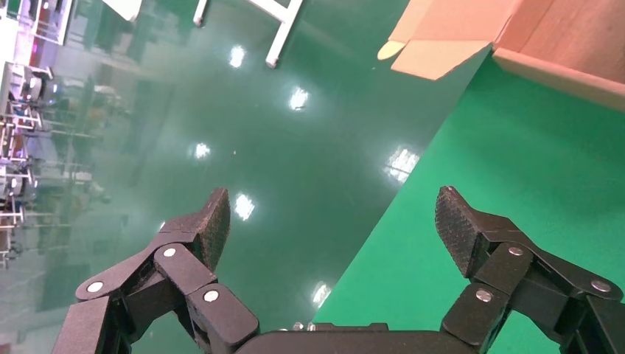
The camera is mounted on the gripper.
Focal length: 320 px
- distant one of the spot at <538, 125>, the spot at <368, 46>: The spot at <368, 46>.
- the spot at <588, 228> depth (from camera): 25.3 centimetres.
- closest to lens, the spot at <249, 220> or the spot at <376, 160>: The spot at <376, 160>.
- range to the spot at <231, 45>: 67.8 centimetres.
